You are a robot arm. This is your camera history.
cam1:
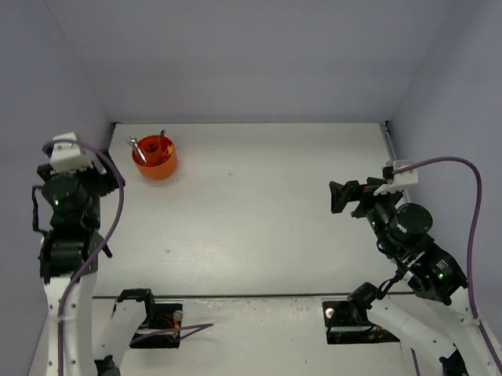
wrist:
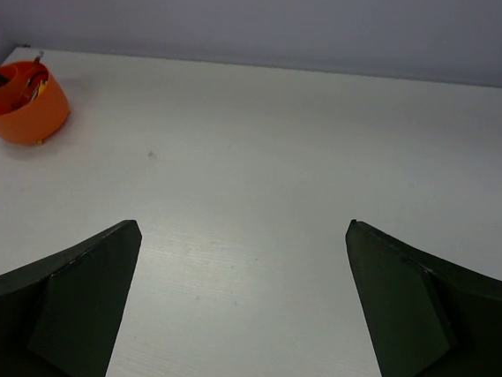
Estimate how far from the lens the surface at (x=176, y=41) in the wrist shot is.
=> 29.0 in
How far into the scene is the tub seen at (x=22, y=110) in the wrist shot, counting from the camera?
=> 22.6 in
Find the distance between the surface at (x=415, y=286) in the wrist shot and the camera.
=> 3.6 in
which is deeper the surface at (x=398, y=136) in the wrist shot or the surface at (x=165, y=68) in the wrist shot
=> The surface at (x=165, y=68) in the wrist shot
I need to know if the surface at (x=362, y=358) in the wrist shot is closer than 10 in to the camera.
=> Nope
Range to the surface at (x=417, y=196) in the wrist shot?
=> 20.8 in
